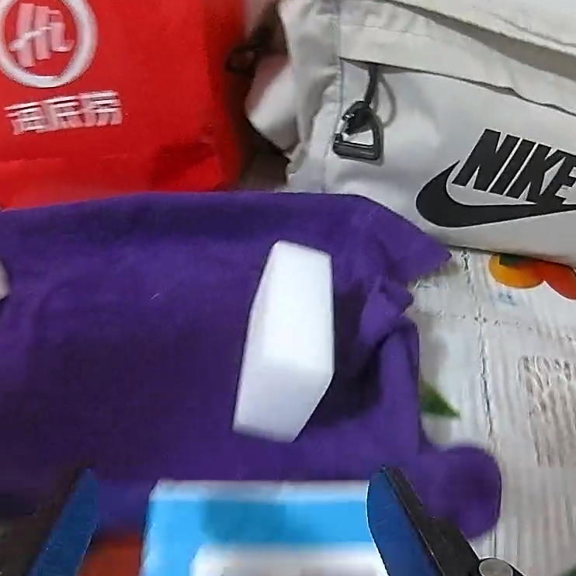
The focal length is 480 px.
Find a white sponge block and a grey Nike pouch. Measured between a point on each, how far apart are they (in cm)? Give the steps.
White sponge block: pixel (290, 341), depth ≈ 19.4 cm
Grey Nike pouch: pixel (510, 127), depth ≈ 23.4 cm
Difference across the image ≈ 19.7 cm
Depth difference = 23.4 - 19.4 = 4.0 cm
Straight-line distance = √(difference across the image² + depth difference²) = √(19.7² + 4.0²) = 20.1 cm
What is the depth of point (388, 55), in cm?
23.6
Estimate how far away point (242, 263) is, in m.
0.30
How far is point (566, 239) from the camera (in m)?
0.27
